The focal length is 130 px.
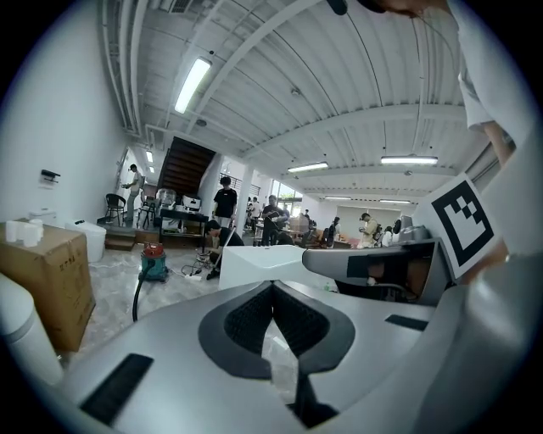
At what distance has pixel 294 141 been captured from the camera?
8.950ft

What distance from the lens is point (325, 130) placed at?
74.98 inches

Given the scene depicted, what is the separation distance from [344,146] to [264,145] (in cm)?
188.8

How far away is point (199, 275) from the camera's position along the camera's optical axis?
5.590 ft

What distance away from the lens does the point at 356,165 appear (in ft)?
9.979

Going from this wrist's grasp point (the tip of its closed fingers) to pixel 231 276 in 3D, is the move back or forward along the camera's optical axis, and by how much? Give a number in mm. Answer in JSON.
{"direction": "forward", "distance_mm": 1267}

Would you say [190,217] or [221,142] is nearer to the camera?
[190,217]

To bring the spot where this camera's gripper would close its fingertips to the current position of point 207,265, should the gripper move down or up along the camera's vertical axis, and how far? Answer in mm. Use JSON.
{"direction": "down", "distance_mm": 793}

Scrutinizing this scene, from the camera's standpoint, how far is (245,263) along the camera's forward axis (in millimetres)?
1236

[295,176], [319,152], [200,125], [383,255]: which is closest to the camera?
[383,255]

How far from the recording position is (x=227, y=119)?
2.186 metres

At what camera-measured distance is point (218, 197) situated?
279.5cm

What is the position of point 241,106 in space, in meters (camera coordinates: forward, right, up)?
(1.836, -0.533, 2.016)

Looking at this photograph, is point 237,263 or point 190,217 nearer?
point 237,263

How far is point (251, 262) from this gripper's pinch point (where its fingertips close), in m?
1.167

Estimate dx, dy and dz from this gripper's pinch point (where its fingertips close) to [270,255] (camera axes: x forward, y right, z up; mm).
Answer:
(1469, -20, -413)

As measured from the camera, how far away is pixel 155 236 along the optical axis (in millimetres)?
2251

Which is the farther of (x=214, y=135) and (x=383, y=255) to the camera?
(x=214, y=135)

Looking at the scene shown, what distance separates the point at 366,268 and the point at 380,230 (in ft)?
12.241

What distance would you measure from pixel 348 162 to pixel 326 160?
60.5 cm

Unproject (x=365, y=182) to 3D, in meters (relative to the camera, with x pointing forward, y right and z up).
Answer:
(3.885, 3.341, 1.282)

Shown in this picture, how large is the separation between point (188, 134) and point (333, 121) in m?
3.108

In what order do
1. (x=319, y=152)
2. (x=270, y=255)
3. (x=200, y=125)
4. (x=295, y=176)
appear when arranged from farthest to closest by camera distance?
(x=295, y=176)
(x=319, y=152)
(x=200, y=125)
(x=270, y=255)

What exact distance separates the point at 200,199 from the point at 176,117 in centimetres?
248.5

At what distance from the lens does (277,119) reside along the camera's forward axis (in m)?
2.114

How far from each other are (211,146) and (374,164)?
4.330 meters

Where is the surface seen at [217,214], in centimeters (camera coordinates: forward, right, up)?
(280.3, -122.1, 10.4)
